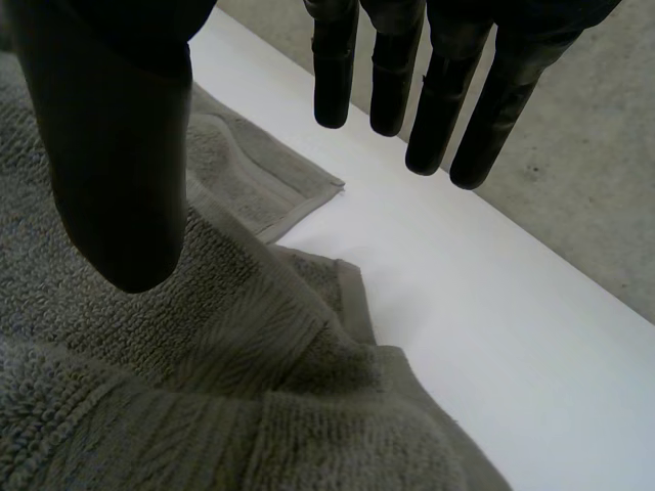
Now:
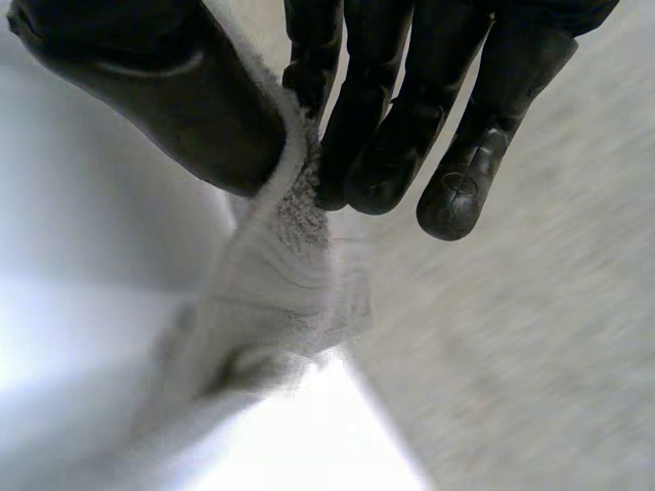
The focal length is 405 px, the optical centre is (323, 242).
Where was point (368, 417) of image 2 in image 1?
[575, 279]
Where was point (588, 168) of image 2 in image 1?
out of view
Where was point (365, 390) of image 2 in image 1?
[559, 256]
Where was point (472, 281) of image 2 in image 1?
out of view
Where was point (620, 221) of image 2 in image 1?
out of view
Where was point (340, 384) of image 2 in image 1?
[533, 252]
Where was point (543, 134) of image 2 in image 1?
out of view
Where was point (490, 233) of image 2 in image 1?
out of view
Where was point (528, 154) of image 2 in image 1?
out of view
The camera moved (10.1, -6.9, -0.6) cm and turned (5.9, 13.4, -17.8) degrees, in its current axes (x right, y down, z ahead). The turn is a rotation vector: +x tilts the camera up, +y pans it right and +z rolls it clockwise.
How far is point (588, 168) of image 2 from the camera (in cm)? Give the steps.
Same point in image 1: out of view, so can't triangulate
Estimated depth ≈ 52.2 cm
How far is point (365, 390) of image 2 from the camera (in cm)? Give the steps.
Same point in image 1: (559, 256)
Lens distortion: small
Corrected for the turn = (559, 256) rotated by (-5.9, -13.4, 17.8) degrees = (430, 346)
Disparity in x = 430 − 365 = 65 px
Pixels from centre = 430 − 323 = 107 px
Depth = (focal length × move right − pixels from centre × move ahead) / disparity = (405 × 10.1 − 107 × (-0.6)) / 65 = (4090.5 − (-64.2)) / 65 = 4154.7 / 65 = 63.9 cm
